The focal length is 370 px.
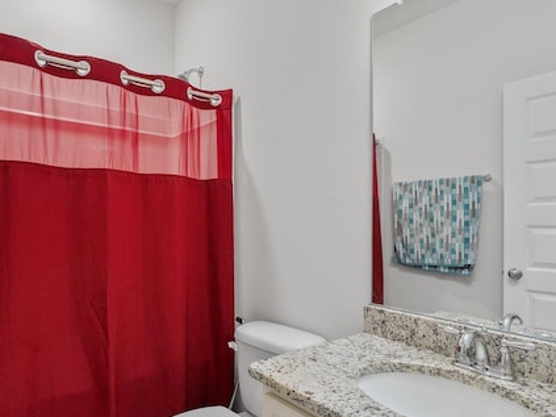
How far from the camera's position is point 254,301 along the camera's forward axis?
6.28 ft

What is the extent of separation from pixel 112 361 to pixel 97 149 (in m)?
0.92

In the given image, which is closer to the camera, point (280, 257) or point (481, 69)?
point (481, 69)

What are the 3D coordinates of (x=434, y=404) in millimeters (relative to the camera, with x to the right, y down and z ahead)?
(425, 538, 1033)

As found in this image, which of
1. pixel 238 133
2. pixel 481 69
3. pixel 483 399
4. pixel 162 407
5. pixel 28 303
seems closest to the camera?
pixel 483 399

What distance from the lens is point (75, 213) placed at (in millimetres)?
1527

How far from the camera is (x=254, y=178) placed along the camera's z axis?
1.92m

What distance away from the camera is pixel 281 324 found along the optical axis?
5.67ft

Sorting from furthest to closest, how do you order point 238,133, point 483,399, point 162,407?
point 238,133 > point 162,407 > point 483,399

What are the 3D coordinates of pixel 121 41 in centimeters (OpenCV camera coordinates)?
(-95, -100, 224)

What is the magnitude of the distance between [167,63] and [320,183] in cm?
153

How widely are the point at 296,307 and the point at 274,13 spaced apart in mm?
1357

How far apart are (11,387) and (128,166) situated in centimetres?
99

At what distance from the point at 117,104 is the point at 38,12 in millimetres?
852

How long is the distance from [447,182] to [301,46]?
0.86 metres

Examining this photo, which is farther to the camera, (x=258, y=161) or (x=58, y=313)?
(x=258, y=161)

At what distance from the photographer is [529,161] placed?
1.07 metres

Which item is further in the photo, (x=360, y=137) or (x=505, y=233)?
(x=360, y=137)

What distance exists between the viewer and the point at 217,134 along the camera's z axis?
1.97m

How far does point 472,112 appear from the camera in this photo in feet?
3.91

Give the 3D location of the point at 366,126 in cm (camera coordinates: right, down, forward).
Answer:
(32, -30, 141)

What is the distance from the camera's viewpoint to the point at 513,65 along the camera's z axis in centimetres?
111

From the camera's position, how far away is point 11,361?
1332 millimetres
